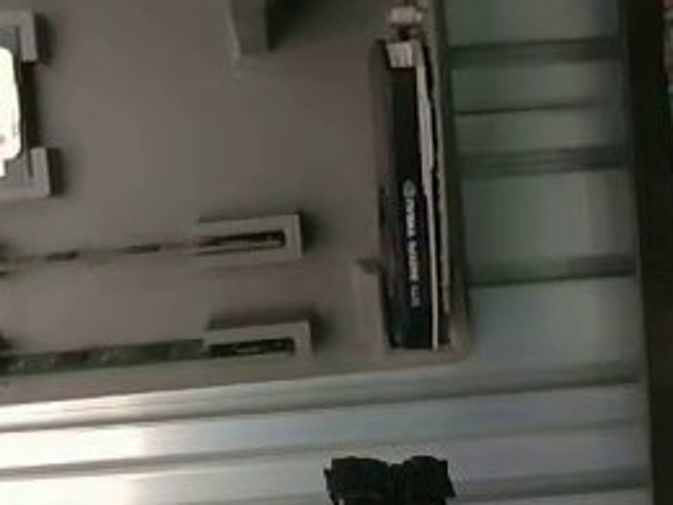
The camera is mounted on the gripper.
From where the picture was taken, the point at [663, 353] is about 364 millimeters away.
From where the picture was taken, the point at [22, 16] is about 340 millimeters away.
From where the picture was taken, the point at [462, 317] is about 337 millimeters away.
From where the picture was taken, the point at [133, 317] is about 360 millimeters away.
From where the picture was taken, the point at [60, 381] is about 358 millimeters away.
From where the picture was taken, the point at [304, 22] is about 355 millimeters away.
As far as I can tell, the point at [384, 120] is 292 millimeters from the camera.
